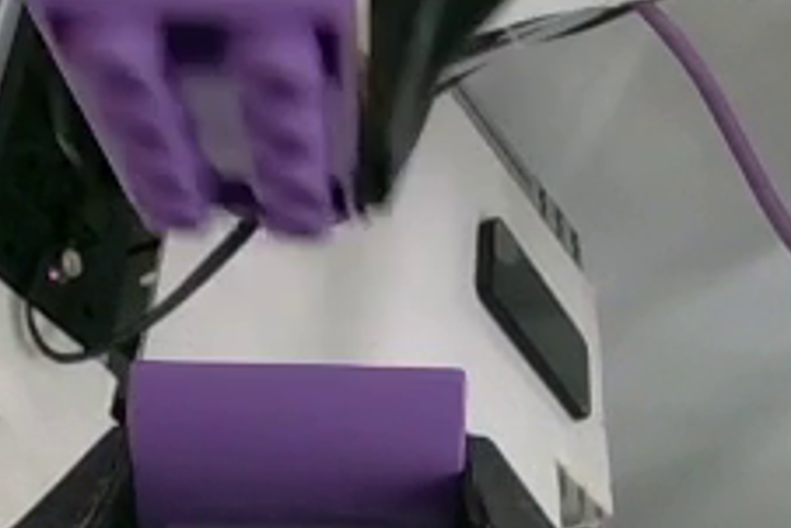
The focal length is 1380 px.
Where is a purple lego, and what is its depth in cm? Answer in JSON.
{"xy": [197, 22], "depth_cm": 12.8}
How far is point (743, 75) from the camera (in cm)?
101.9
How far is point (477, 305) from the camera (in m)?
0.865
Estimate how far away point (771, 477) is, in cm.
141.5
